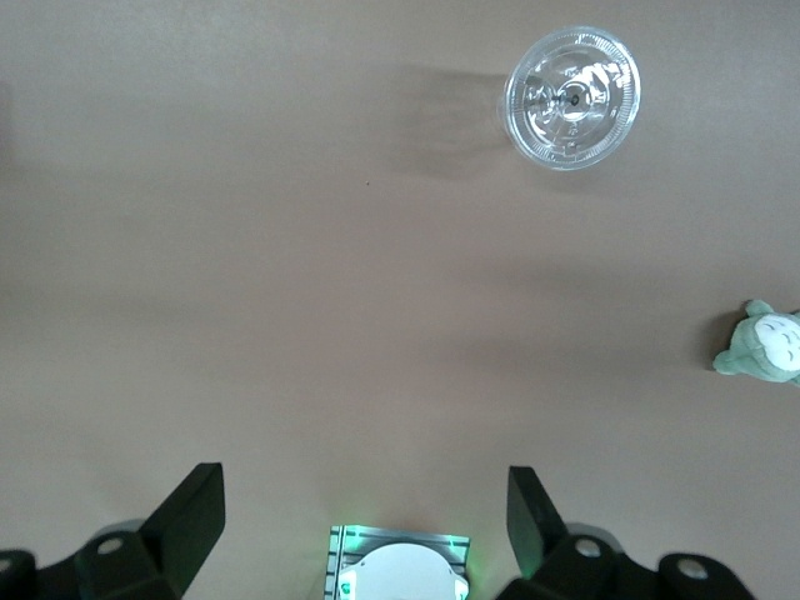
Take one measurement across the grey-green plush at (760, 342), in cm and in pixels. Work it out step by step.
Real span ≈ 8.7 cm
Opposite edges: (755, 377), (767, 304)
Apparent span = √((767 - 755)² + (377 - 304)²) = 74 px
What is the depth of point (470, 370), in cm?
59.1
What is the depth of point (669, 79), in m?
0.479
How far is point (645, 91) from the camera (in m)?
0.482
